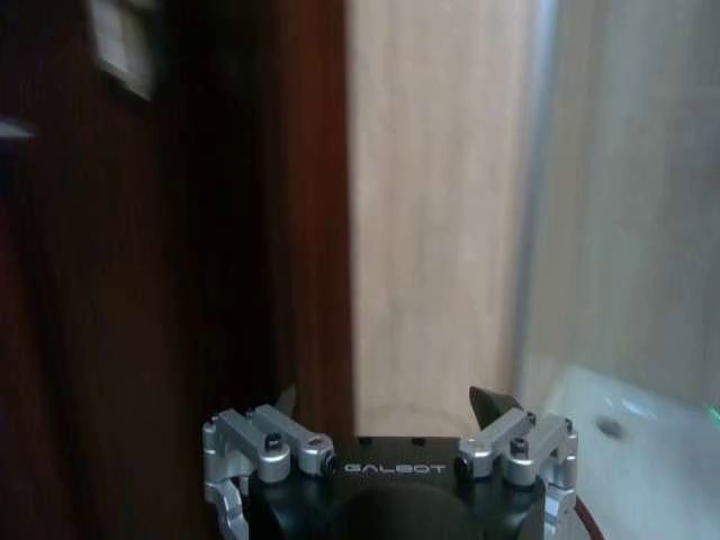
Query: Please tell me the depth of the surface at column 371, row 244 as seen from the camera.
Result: approximately 40.3 centimeters
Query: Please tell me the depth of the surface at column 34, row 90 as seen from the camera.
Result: approximately 25.3 centimeters
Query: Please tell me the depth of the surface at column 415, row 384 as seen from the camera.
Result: approximately 53.1 centimeters
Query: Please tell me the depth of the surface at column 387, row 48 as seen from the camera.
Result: approximately 37.6 centimeters
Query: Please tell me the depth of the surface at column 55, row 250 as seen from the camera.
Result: approximately 27.4 centimeters
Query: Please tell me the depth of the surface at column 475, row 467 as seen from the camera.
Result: approximately 12.5 centimeters
